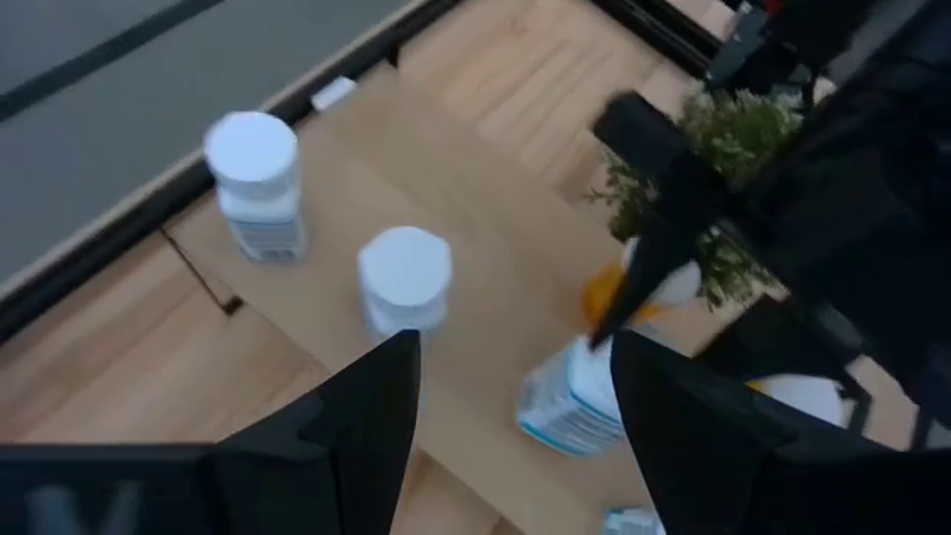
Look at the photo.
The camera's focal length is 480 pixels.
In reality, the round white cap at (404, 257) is 0.041 meters wide.
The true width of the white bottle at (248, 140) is 0.037 meters.
